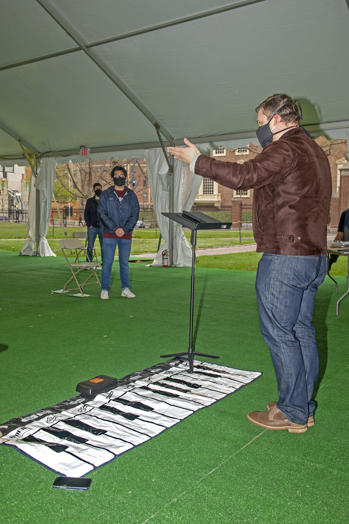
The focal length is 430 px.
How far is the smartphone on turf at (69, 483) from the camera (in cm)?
193.2
